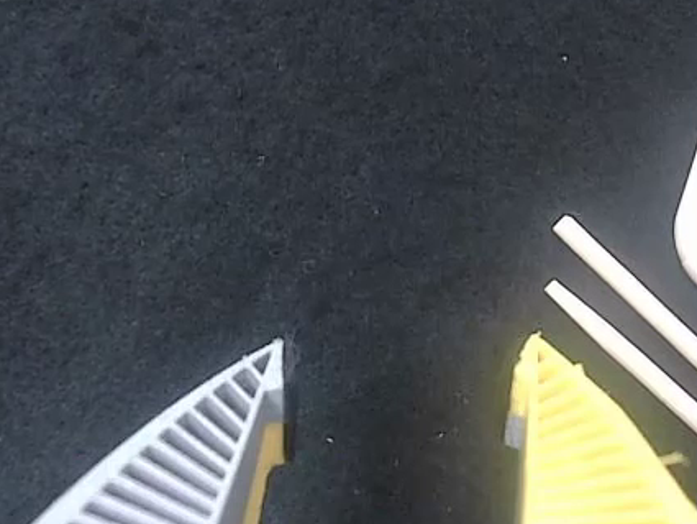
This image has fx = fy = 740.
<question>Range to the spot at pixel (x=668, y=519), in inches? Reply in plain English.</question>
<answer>From the viewpoint of this photo, the spot at pixel (x=668, y=519) is 3.6 inches away.</answer>
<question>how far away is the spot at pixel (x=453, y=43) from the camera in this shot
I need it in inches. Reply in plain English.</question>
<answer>The range from the camera to the spot at pixel (x=453, y=43) is 8.4 inches.</answer>
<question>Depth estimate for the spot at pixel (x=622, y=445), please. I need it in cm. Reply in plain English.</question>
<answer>The range from the camera to the spot at pixel (x=622, y=445) is 10.4 centimetres.</answer>
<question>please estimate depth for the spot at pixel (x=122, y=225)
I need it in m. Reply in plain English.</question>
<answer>The depth of the spot at pixel (x=122, y=225) is 0.177 metres.</answer>
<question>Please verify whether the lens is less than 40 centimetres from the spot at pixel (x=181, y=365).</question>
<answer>yes</answer>
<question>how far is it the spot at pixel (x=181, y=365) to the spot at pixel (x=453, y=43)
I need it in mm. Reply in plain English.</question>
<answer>The actual distance between the spot at pixel (x=181, y=365) and the spot at pixel (x=453, y=43) is close to 118 millimetres.</answer>
